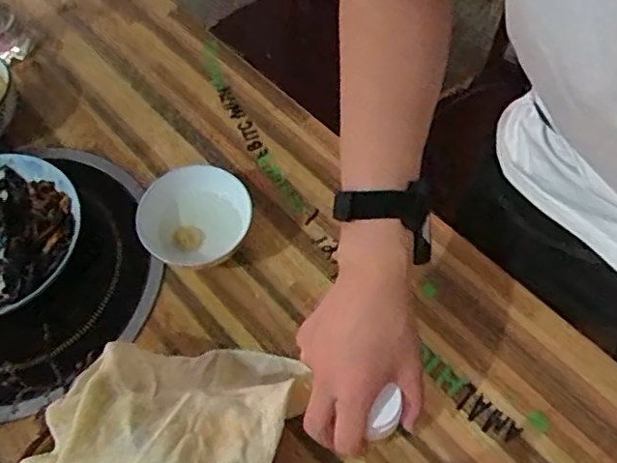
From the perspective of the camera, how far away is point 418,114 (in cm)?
44.0

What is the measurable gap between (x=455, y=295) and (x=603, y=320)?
160 millimetres

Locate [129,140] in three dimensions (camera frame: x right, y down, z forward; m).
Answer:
(-0.216, -0.109, 0.683)

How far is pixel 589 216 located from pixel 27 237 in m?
0.54

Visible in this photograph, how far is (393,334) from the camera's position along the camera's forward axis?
429mm

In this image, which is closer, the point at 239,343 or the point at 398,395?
the point at 398,395

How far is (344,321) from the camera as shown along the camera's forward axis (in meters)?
0.44

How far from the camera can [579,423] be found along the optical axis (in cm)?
53.8

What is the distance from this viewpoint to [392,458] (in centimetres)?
51.2

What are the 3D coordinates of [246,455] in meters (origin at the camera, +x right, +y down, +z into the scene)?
(-0.047, 0.167, 0.432)

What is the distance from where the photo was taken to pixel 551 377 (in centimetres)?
56.1

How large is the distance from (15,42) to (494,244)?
644 mm

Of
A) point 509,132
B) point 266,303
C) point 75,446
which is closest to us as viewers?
point 75,446

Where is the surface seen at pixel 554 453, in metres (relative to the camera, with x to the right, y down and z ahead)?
(0.212, 0.192, 0.519)

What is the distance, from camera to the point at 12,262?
0.60 m

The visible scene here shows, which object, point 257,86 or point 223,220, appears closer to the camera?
point 223,220

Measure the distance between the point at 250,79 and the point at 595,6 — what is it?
1.668ft

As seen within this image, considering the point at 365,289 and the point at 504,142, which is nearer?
the point at 365,289

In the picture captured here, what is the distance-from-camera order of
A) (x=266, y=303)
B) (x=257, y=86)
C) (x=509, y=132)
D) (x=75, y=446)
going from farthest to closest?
1. (x=257, y=86)
2. (x=266, y=303)
3. (x=509, y=132)
4. (x=75, y=446)

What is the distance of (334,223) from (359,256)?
19.1 centimetres

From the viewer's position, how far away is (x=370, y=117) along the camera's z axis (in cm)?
43.0

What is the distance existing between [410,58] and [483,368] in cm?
30.1

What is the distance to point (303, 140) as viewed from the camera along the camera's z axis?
0.68 metres
